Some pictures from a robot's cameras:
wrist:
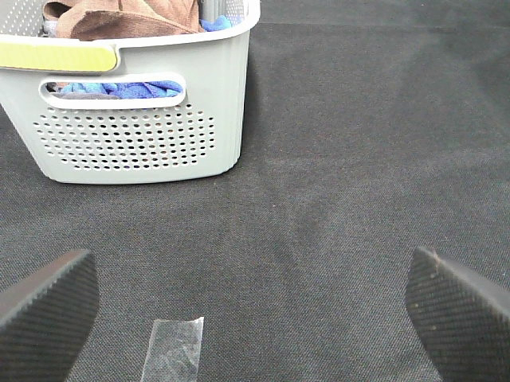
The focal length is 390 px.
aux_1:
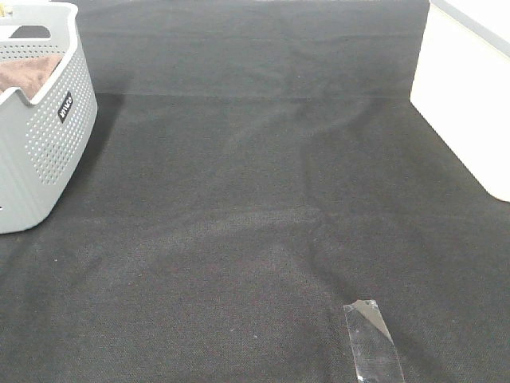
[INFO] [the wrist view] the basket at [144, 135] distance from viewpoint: 388 mm
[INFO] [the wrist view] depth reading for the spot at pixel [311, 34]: 669 mm
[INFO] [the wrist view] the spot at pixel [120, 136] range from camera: 385 mm
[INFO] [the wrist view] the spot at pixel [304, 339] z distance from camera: 334 mm
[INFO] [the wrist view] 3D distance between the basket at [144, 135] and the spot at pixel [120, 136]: 23 mm
